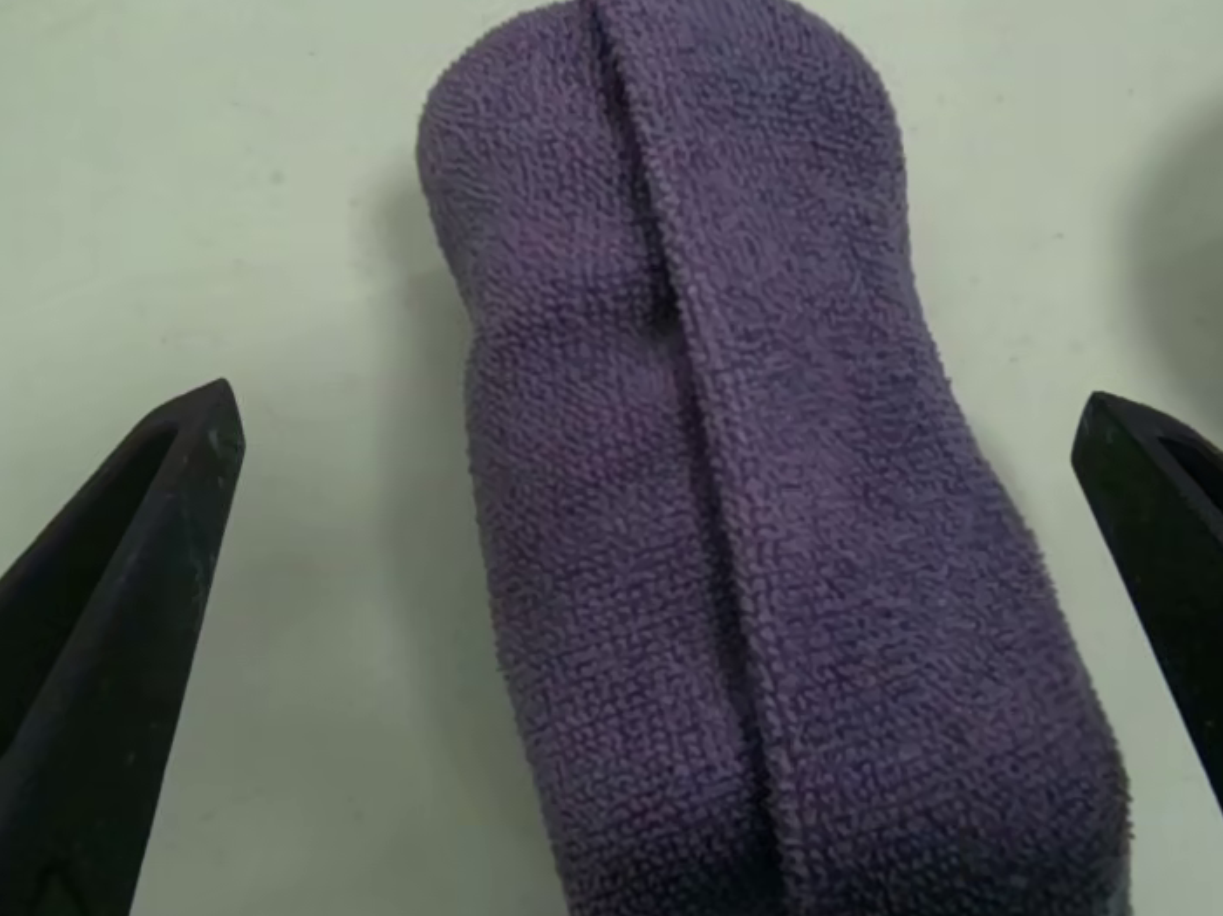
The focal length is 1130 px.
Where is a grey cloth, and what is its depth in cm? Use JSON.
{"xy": [820, 747], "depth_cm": 9.3}
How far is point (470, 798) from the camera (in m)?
0.14
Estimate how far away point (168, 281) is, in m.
0.17
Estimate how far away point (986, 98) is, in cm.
16.4
